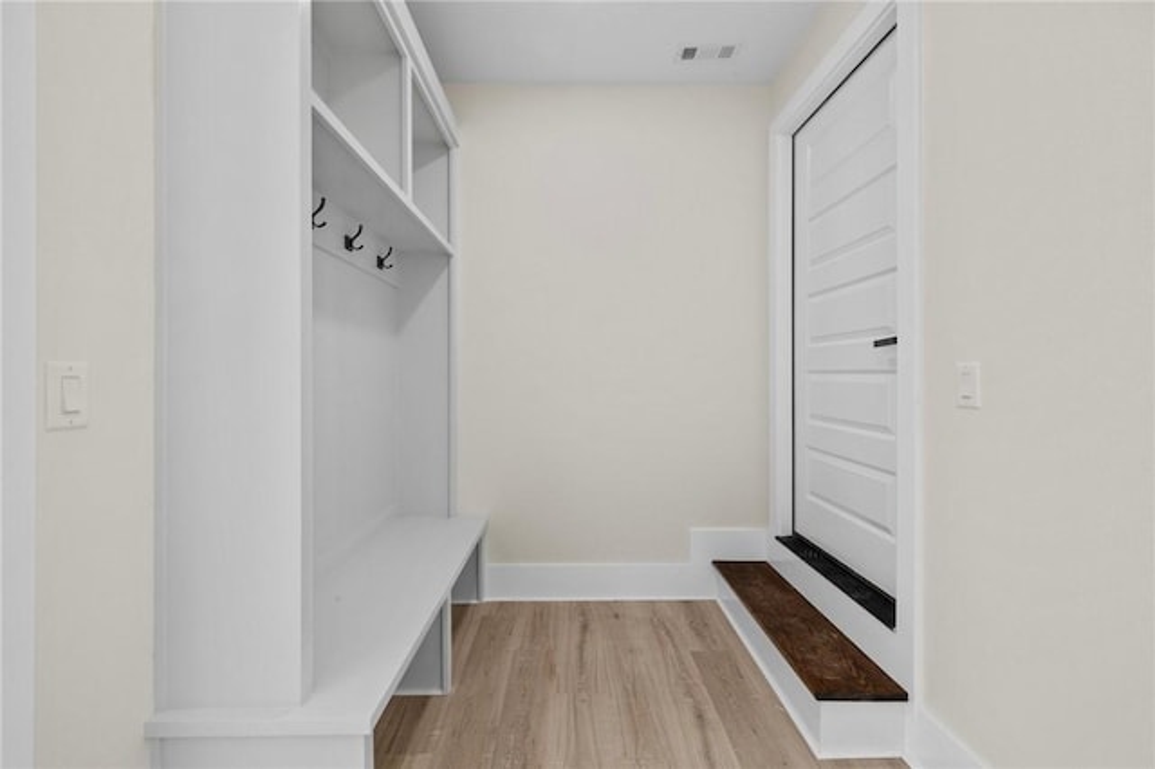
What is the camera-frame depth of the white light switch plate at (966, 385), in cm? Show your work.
Edges: (968, 361), (968, 408)
Real size parallel to the image plane: about 11.0 cm
Size in the image = 408 - 361 = 47 px
Focal length: about 670 px
Distance = focal length * real size / size in the image = 670 * 11.0 / 47 = 156.8 cm
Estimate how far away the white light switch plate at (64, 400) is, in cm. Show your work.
Edges: (66, 362), (66, 429)
Real size parallel to the image plane: about 11.1 cm
Size in the image = 429 - 362 = 67 px
Distance = focal length * real size / size in the image = 670 * 11.1 / 67 = 111.0 cm
